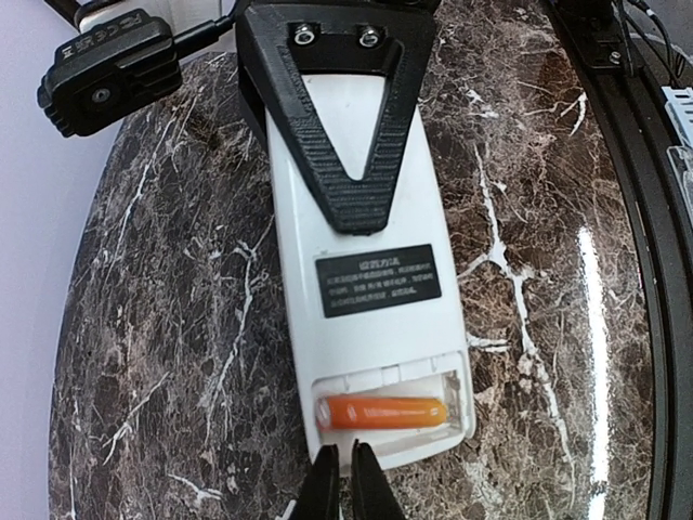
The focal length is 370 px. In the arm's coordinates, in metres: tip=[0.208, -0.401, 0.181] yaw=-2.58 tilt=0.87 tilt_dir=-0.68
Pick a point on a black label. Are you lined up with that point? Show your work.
Black label: pixel (364, 282)
Spot straight below the gripper: (431, 424)
Gap right in the picture: about 0.007 m (measured parallel to the ground, though from here the point appears left of the landing spot)
Gap up in the picture: about 0.049 m
Picture right, in the arm's axes = (cos(yaw), sin(yaw)) = (cos(-2.58), sin(-2.58)) = (-0.846, -0.533)
Picture up, in the arm's axes = (-sin(yaw), cos(yaw)) = (0.533, -0.846)
Move = gap right * picture right + gap up * picture up = 0.007 * (-0.846, -0.533) + 0.049 * (0.533, -0.846) = (0.020, -0.045) m
Goal = tip + move = (0.208, -0.401) + (0.020, -0.045) = (0.228, -0.446) m
Length of the move = sqrt(0.020^2 + (-0.045)^2) = 0.049 m
Lined up (within 0.02 m)? 0.049 >= 0.02, so no
